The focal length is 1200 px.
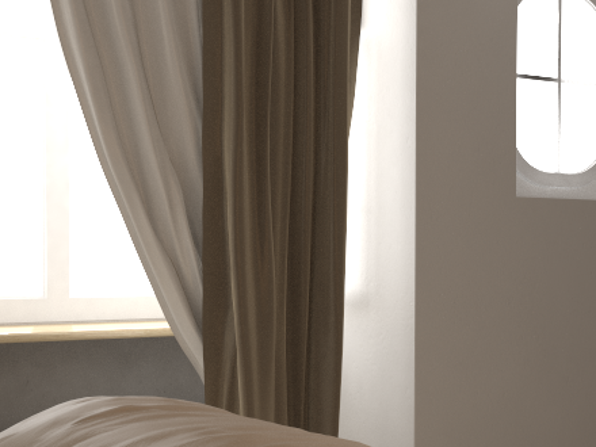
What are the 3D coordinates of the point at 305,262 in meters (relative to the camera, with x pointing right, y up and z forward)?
(0.02, -0.12, 3.72)

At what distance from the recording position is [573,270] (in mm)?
4114

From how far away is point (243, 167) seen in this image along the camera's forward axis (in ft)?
11.6

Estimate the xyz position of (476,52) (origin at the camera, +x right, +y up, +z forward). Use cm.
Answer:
(58, 56, 391)

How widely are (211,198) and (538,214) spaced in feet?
3.83

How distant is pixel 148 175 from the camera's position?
3.54 metres

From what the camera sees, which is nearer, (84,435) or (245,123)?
(84,435)

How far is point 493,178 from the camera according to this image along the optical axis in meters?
3.94

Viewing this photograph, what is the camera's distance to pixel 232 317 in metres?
3.56

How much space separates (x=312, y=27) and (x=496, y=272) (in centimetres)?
100

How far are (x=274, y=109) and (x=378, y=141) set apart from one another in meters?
0.45

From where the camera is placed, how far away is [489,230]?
12.9 ft

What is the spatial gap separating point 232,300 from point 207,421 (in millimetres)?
2340

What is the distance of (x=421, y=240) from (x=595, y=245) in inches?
29.7

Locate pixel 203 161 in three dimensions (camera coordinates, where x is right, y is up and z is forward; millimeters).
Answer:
(-270, 178, 3551)

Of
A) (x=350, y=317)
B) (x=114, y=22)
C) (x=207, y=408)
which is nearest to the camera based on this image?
(x=207, y=408)

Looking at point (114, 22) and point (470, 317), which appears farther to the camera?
point (470, 317)

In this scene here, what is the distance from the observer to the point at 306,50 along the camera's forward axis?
12.2ft

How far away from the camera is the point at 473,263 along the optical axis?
153 inches

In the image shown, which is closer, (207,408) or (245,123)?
(207,408)

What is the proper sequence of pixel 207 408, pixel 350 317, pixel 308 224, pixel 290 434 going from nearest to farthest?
pixel 290 434 → pixel 207 408 → pixel 308 224 → pixel 350 317

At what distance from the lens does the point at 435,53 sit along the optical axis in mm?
3828

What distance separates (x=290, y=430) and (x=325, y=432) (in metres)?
2.50
